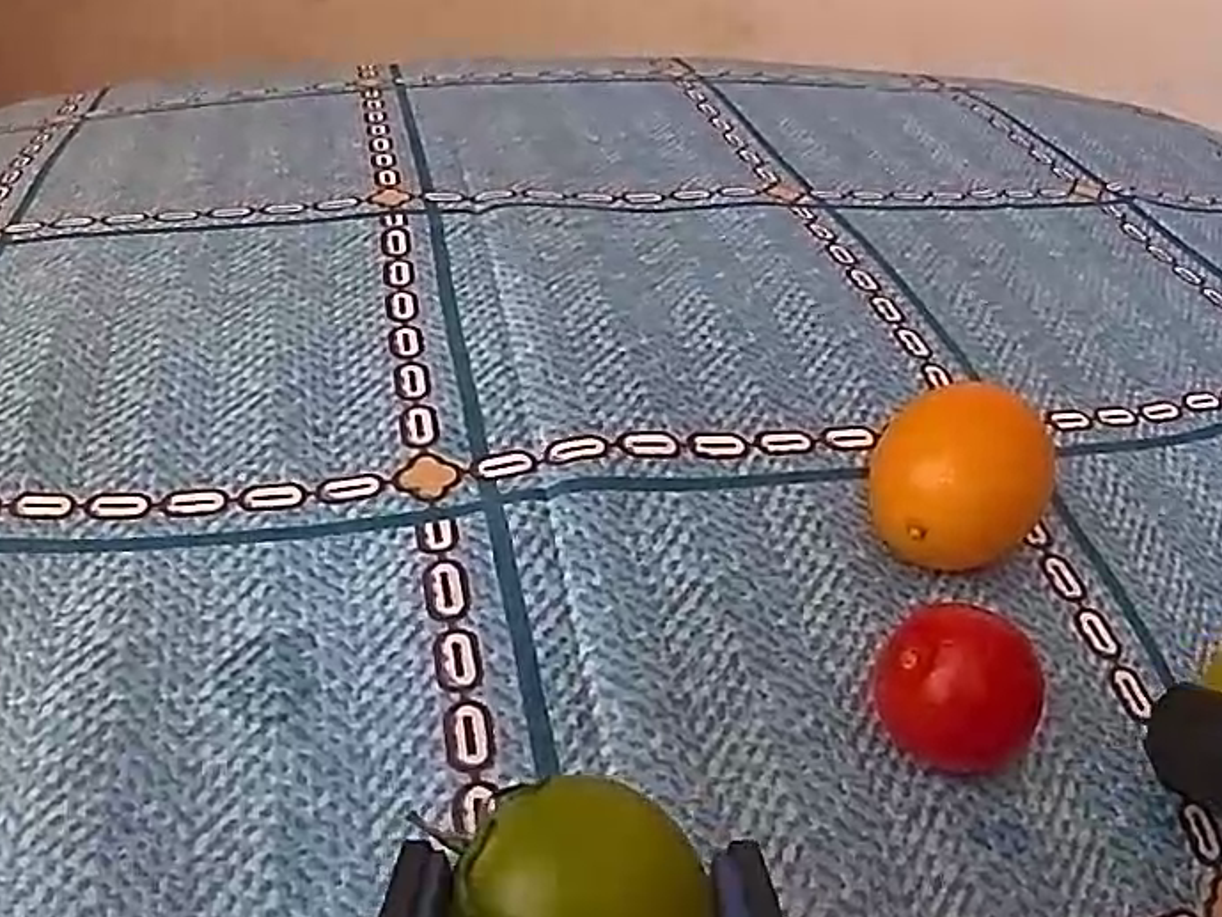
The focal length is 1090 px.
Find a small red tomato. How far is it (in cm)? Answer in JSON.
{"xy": [953, 685], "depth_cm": 16.5}
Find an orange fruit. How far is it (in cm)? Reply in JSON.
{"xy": [962, 470], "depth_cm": 19.4}
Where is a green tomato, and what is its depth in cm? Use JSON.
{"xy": [579, 885], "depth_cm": 11.0}
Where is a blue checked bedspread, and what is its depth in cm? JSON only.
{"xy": [27, 541], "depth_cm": 19.4}
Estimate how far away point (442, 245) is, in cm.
28.3
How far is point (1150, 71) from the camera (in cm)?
105.8
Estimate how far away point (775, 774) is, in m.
0.174
